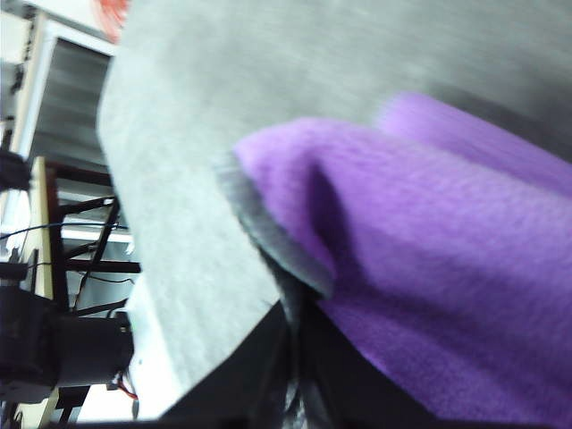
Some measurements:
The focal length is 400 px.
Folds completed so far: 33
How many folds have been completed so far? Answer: 33 folds have been completed so far.
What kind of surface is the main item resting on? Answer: It is resting on a plain grey surface.
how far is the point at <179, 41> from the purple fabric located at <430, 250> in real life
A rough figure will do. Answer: 38 cm or so.
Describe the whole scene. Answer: A folded piece of purple fabric fills much of the right side, lying over a plain grey surface. A dark, out-of-focus shape, probably part of the gripper, sticks up from the bottom edge. On the left, beyond the grey surface, there is black equipment with cables and a pale floor or wall.
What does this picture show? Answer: It shows a blurry close-up of purple fabric over a grey surface, with dark equipment off to the left.
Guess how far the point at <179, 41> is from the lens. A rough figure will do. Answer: 41 cm.
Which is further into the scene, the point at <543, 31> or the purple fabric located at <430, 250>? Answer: The point at <543, 31> is further.
